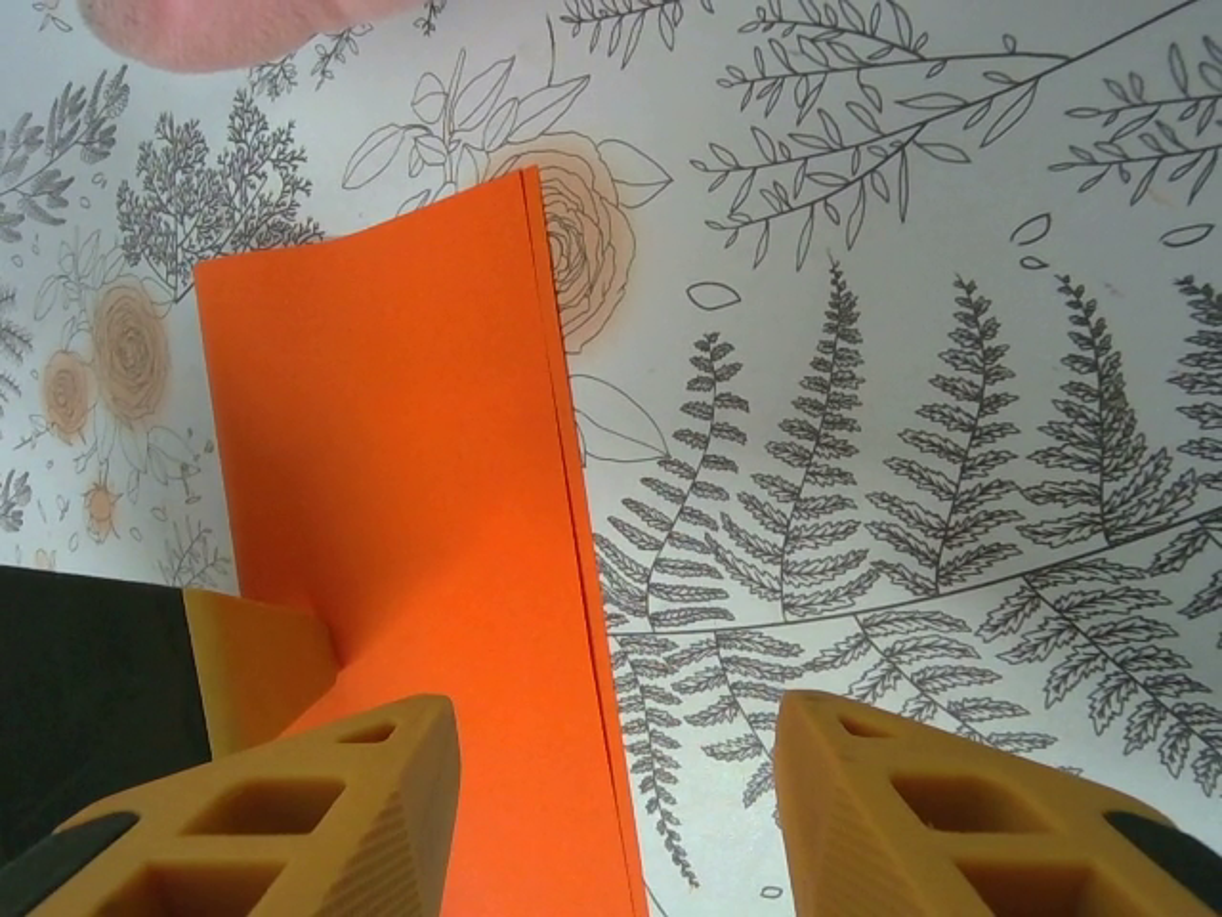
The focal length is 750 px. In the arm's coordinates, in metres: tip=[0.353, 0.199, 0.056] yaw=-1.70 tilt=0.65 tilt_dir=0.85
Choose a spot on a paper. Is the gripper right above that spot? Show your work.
Paper: pixel (422, 518)
Spot straight below the gripper: (745, 635)
Offset right in the image ≈ -0.071 m
Offset up in the image ≈ 0.014 m
Image right, in the arm's axes = (cos(yaw), sin(yaw)) = (cos(-1.70), sin(-1.70)) = (-0.129, -0.992)
Image up, in the arm's axes = (-sin(yaw), cos(yaw)) = (0.992, -0.129)
Move = offset right × image right + offset up × image up = -0.071 × (-0.129, -0.992) + 0.014 × (0.992, -0.129) = (0.023, 0.069) m
Target = tip + move = (0.353, 0.199) + (0.023, 0.069) = (0.376, 0.268) m
Length of the move = √(0.023² + 0.069²) = 0.073 m
Lined up (within 0.02 m)? 0.073 ≥ 0.02, so no
